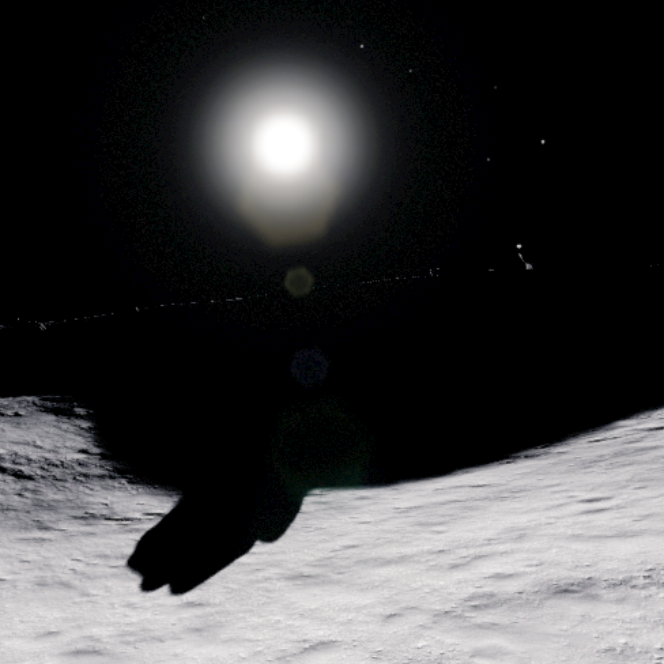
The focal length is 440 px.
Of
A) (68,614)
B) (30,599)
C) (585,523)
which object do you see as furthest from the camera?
(585,523)

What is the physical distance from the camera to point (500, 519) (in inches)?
454

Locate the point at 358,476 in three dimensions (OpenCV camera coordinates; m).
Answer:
(1.04, 6.15, 18.79)

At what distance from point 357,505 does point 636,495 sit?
7.75 metres

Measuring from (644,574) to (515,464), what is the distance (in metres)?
10.3

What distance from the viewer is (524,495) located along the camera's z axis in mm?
13374

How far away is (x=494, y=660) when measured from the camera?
5.48m

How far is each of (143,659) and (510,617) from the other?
5424 millimetres

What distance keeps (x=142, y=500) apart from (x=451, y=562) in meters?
13.0

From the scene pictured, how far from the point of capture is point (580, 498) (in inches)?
476

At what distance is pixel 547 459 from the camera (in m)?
17.1

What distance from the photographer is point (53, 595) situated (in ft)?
29.7

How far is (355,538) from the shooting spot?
38.3 ft

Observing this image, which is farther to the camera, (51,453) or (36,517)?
(51,453)

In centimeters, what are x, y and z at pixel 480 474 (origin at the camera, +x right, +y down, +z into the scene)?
(543, 526, 1671)

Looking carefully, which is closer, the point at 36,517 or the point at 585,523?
the point at 585,523

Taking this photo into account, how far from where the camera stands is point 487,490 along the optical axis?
574 inches

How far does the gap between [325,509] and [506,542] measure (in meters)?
6.56

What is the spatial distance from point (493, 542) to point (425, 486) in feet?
21.5

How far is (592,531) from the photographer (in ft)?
31.3

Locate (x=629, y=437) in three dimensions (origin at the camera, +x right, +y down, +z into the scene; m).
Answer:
(11.33, 4.05, 17.72)

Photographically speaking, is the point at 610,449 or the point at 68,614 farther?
the point at 610,449

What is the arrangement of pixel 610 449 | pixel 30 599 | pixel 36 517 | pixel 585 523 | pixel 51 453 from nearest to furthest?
pixel 30 599
pixel 585 523
pixel 36 517
pixel 610 449
pixel 51 453
